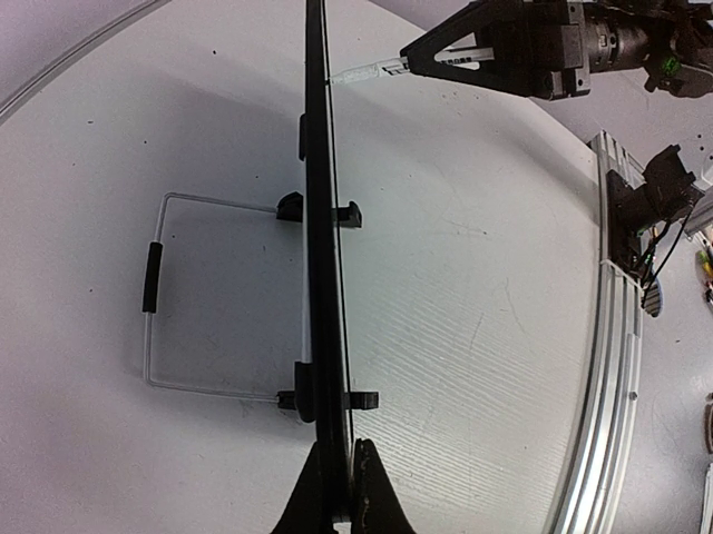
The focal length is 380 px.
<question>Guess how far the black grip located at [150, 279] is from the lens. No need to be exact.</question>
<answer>around 10 inches</answer>
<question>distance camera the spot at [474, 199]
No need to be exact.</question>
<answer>around 16 inches</answer>
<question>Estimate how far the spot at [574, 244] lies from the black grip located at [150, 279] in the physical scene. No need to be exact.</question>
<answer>around 19 inches</answer>
